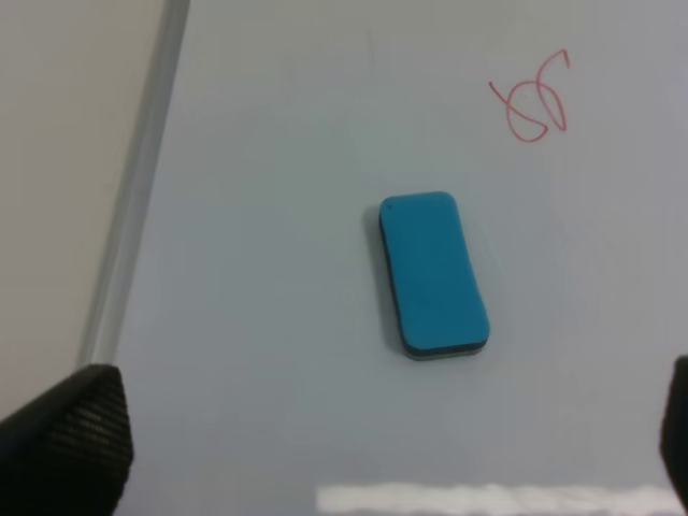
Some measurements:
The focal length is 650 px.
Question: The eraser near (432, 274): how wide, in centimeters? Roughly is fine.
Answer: 5 cm

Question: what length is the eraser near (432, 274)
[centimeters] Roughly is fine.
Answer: 10 cm

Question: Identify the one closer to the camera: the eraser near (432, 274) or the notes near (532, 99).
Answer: The eraser

